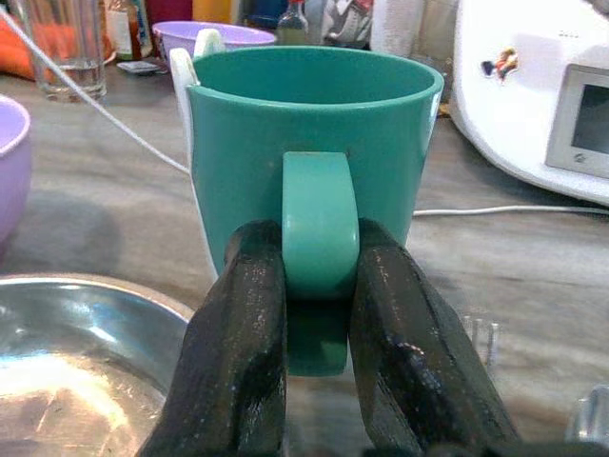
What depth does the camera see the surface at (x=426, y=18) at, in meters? About 0.485 m.
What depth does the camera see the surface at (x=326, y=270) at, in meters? About 0.072 m.
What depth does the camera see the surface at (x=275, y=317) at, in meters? About 0.060 m.
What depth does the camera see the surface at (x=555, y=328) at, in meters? About 0.183 m.
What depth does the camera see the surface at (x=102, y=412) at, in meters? About 0.128 m.
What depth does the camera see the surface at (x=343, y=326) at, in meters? About 0.082 m.
